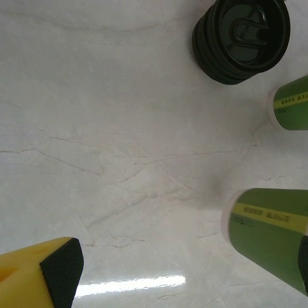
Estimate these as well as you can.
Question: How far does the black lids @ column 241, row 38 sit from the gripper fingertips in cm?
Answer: approx. 24.7cm

